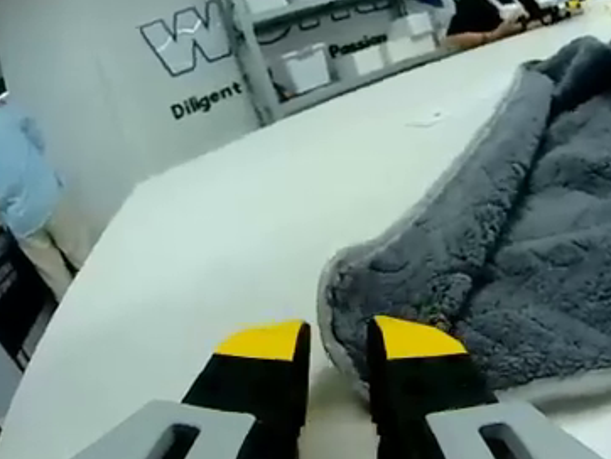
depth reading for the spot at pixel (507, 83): 17.0in
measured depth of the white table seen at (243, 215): 13.7in
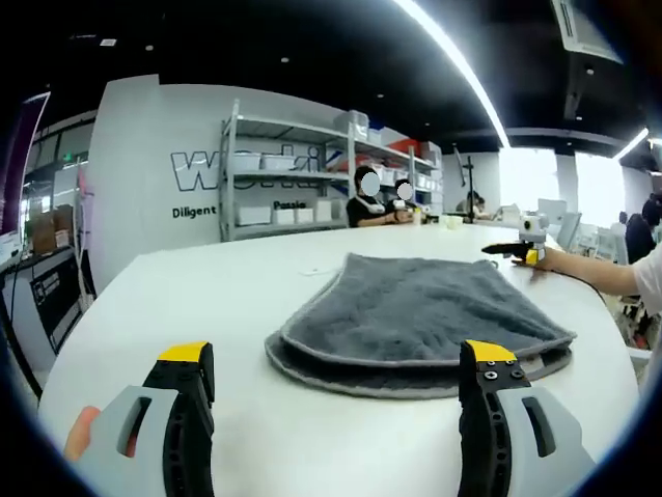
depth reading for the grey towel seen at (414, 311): 8.9in
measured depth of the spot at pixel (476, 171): 176.9in
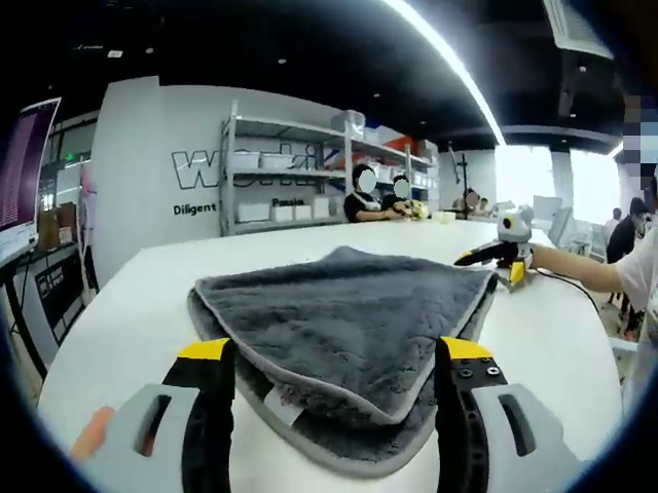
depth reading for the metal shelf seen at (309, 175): 99.0in
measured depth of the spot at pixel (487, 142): 154.7in
